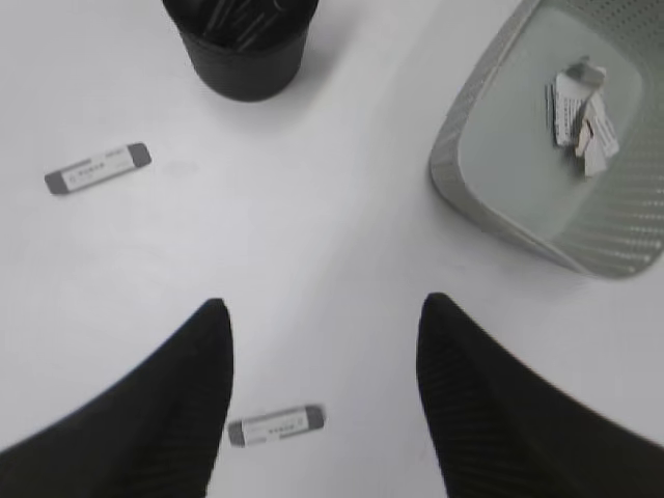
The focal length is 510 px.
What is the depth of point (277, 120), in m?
0.361
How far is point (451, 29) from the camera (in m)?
0.378
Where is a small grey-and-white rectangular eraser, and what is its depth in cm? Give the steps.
Location: (122, 160)
Edge pixels: (93, 156), (102, 181)
Size in pixels = √((102 − 93)² + (181 − 156)²) = 27 px
Real size ≈ 1.7 cm
Depth = focal length × real size ÷ size in pixels = 510 × 1.7 ÷ 27 = 32.1 cm
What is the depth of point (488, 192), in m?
0.385
